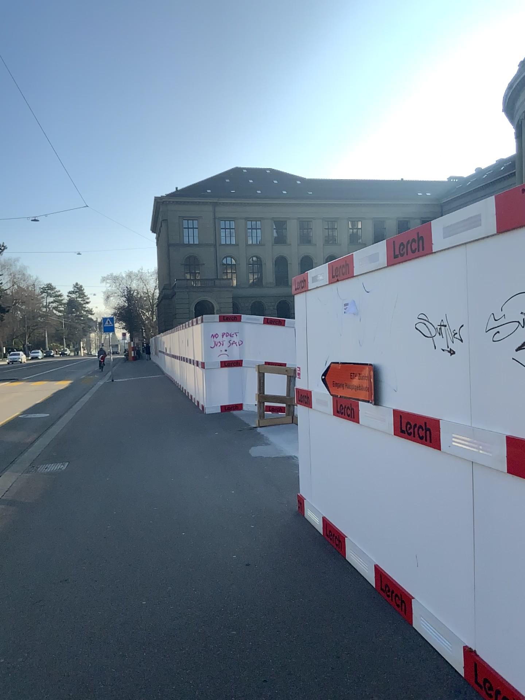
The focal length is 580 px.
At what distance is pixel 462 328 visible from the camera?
8.46 feet

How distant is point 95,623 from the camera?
324 cm

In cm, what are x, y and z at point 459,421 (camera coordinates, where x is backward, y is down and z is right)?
(-262, 35, 89)

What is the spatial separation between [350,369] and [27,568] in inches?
103

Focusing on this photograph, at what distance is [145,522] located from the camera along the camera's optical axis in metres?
4.83

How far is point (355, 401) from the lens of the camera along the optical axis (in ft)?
12.5

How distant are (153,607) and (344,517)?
150 centimetres

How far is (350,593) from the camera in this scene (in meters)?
3.45

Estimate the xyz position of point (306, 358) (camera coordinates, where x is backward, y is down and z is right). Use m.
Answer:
(-4.82, 0.13, 0.37)

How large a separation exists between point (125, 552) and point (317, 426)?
1.74 m

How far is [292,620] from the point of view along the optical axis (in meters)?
3.16

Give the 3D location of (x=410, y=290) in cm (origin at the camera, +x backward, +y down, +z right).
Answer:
(-305, -28, 78)

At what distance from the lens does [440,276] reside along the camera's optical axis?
2.75m

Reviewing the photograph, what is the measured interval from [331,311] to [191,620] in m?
2.37

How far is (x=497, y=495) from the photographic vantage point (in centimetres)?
234

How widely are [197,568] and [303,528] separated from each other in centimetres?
108

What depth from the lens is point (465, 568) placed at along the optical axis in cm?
258

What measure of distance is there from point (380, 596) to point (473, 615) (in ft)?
2.96
